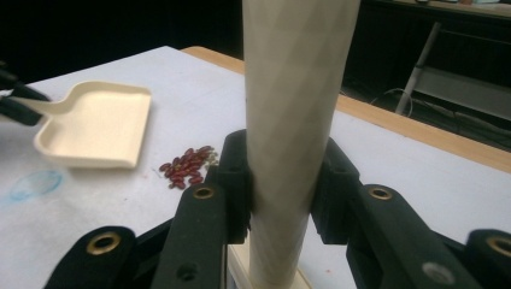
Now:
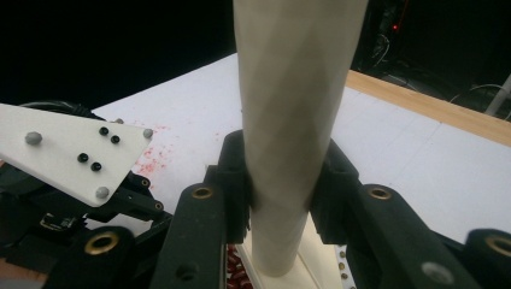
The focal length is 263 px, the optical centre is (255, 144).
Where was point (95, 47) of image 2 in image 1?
[30, 46]
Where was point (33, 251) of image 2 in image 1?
out of view
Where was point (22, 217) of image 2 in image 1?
out of view
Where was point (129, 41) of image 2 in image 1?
[67, 42]
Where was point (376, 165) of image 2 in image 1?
[234, 119]
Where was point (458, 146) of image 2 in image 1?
hidden
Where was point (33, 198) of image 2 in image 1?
out of view
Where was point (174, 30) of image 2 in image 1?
[115, 35]
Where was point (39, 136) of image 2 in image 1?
out of view
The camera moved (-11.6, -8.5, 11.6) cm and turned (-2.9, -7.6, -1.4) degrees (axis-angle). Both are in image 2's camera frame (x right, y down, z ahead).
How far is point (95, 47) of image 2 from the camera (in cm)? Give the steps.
Match in image 1: (30, 46)
Lens distortion: small
Corrected for the turn = (30, 46) rotated by (2.9, 7.6, 1.4) degrees = (83, 36)
Shift in x = 83 - 95 = -12 px
Pixels from centre = 83 - 255 = -172 px
Depth = (focal length * move right - pixels from centre * move ahead) / shift = (263 * (-11.6) - (-172) * 11.6) / (-12) = (-3050.8 - (-1995.2)) / (-12) = -1055.6 / (-12) = 88.0 cm
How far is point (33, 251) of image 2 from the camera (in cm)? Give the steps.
Match in image 1: out of view, so can't triangulate
Depth ~ 13.8 cm
